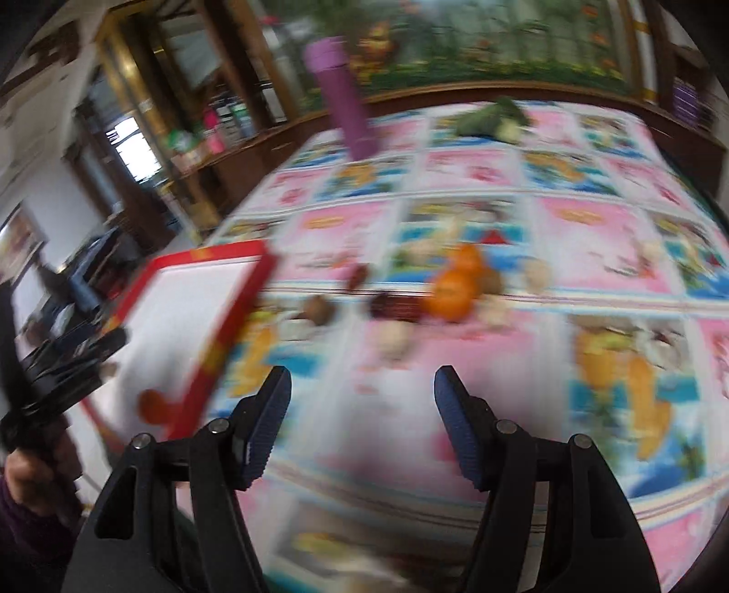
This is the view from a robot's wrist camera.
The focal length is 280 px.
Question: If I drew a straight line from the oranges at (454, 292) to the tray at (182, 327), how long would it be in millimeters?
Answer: The 3D distance between the oranges at (454, 292) and the tray at (182, 327) comes to 277 mm.

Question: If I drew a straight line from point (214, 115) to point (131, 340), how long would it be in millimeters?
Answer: The 3D distance between point (214, 115) and point (131, 340) comes to 1828 mm.

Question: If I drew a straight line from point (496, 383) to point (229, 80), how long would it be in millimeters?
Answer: The 3D distance between point (496, 383) and point (229, 80) comes to 1793 mm.

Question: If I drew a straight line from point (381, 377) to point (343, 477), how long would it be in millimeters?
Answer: The 3D distance between point (381, 377) and point (343, 477) comes to 67 mm.

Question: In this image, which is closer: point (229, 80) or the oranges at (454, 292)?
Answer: The nearer to the camera, of point (229, 80) and the oranges at (454, 292), is the oranges at (454, 292).

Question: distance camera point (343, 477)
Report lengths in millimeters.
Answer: The camera sees point (343, 477) at a depth of 136 mm.

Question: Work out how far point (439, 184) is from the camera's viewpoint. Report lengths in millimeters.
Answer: The distance from the camera to point (439, 184) is 306 mm.

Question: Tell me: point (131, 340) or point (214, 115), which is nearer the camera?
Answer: Between point (131, 340) and point (214, 115), the one that comes first in depth is point (131, 340).

